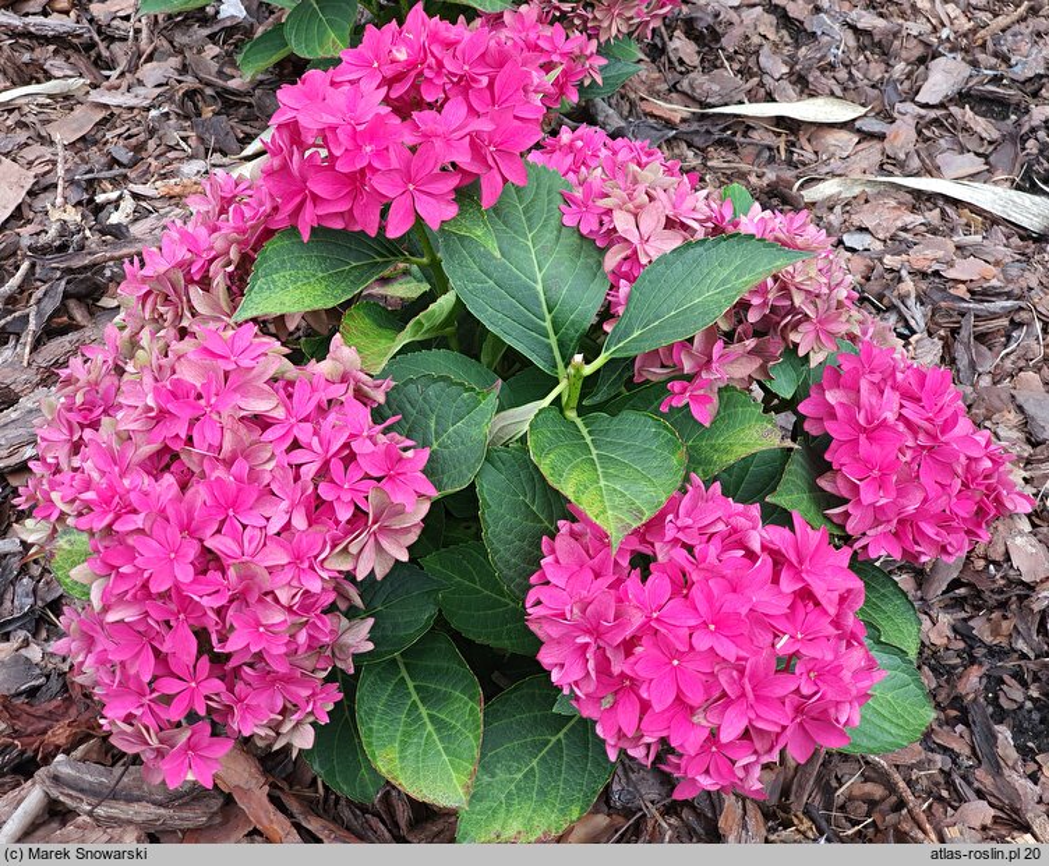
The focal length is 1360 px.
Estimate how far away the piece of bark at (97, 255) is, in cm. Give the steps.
Endpoints: (41, 265), (158, 240)
Physical size ~ 7.7 cm
Apparent size = sqrt((158 - 41)**2 + (265 - 240)**2) = 120 px
Distance from the camera = focal length * physical size / apparent size = 1360 * 7.7 / 120 = 87.3 cm
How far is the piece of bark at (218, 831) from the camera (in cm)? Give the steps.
Endpoints: (183, 843), (239, 807)
Physical size ~ 3.2 cm
Apparent size = sqrt((239 - 183)**2 + (843 - 807)**2) = 67 px
Distance from the camera = focal length * physical size / apparent size = 1360 * 3.2 / 67 = 65.0 cm
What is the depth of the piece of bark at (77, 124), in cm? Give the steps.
Endpoints: (53, 140), (101, 106)
Physical size ~ 4.4 cm
Apparent size = sqrt((101 - 53)**2 + (140 - 106)**2) = 59 px
Distance from the camera = focal length * physical size / apparent size = 1360 * 4.4 / 59 = 101.4 cm
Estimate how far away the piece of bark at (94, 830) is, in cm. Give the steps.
Endpoints: (44, 839), (147, 841)
Physical size ~ 4.8 cm
Apparent size = sqrt((147 - 44)**2 + (841 - 839)**2) = 103 px
Distance from the camera = focal length * physical size / apparent size = 1360 * 4.8 / 103 = 63.4 cm
